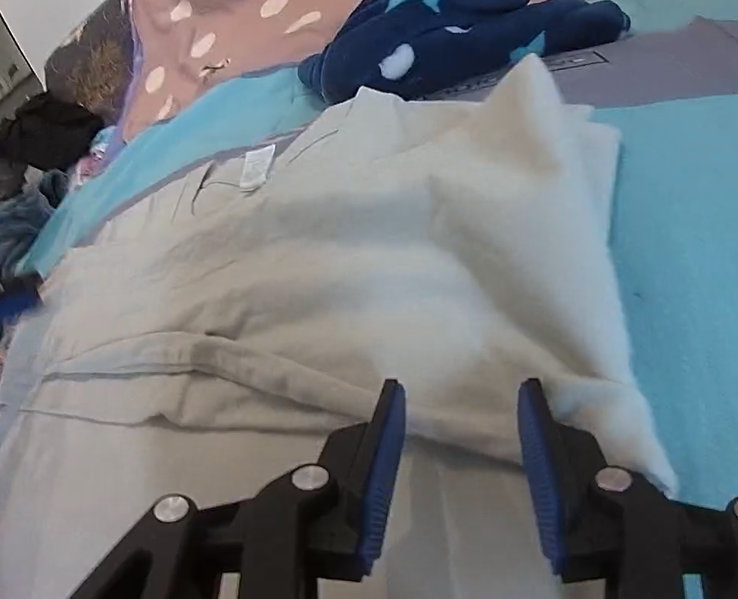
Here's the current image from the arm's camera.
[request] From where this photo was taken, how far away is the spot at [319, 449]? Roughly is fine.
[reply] 150 millimetres
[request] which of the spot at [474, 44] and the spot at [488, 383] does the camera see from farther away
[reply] The spot at [474, 44]
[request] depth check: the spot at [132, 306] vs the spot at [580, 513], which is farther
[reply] The spot at [132, 306]
